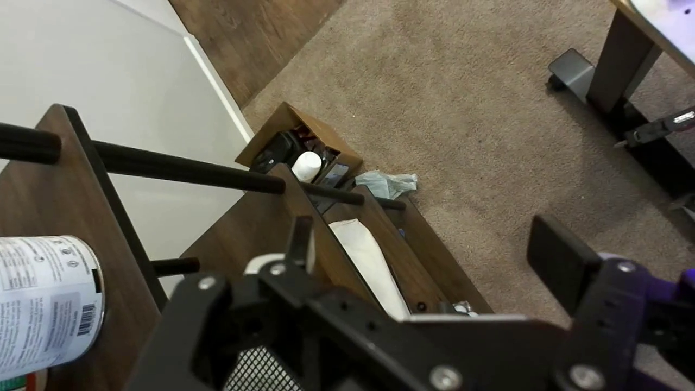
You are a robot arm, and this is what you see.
Prompt: What's the z-distance of the cardboard box at (328, 138) from the camera?
Response: 1286 millimetres

Prompt: From the camera's viewpoint, is pixel (416, 24) closer in than pixel (216, 231)? (Y/N)
Response: N

Prompt: What's the depth to pixel (638, 195)?
Response: 1069 millimetres

Prompt: Which lies at a shorter distance from the camera: pixel (139, 353) or pixel (200, 149)?
Response: Pixel (139, 353)

